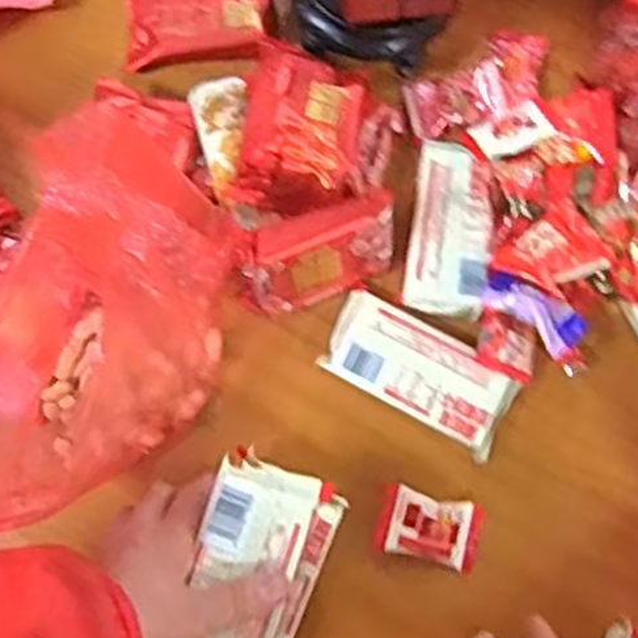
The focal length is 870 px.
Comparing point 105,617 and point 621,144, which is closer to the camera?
point 105,617

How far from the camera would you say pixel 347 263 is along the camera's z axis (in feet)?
2.11

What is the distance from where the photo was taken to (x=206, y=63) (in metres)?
0.70

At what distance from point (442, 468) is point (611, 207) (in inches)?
9.35

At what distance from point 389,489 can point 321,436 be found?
60 millimetres

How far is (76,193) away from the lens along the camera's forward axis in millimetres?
418

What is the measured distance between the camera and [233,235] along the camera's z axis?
62.6 centimetres

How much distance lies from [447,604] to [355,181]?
0.31 m

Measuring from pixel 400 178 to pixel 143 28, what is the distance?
24.4cm

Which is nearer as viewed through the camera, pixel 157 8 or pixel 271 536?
pixel 271 536

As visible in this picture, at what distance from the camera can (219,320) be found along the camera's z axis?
0.66 metres

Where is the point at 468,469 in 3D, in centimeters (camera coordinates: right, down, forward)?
(10.6, 10.5, 65.8)

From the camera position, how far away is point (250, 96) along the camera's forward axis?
62.9cm

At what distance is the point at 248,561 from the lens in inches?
21.69

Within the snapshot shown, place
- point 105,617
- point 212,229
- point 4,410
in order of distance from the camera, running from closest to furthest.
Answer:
point 105,617
point 4,410
point 212,229

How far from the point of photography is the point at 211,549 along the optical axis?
550 mm

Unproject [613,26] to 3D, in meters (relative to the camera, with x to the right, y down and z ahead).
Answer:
(0.242, -0.241, 0.707)

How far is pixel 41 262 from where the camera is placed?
550 millimetres

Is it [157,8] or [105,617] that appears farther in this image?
[157,8]

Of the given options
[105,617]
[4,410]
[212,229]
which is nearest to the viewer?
[105,617]

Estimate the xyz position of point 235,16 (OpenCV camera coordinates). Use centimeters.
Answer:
(-6.9, -24.7, 68.4)

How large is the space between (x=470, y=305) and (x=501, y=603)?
8.11 inches

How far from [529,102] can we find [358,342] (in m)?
0.24
